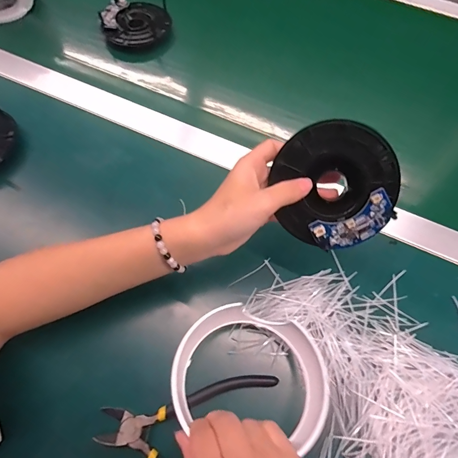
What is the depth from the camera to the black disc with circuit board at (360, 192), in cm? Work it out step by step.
Opposite edges: (267, 184), (400, 184)
Actual size across the view: about 10.9 cm
Apparent size = 400 - 267 = 133 px
Focal length: about 330 px
Depth = focal length * actual size / apparent size = 330 * 10.9 / 133 = 27.0 cm
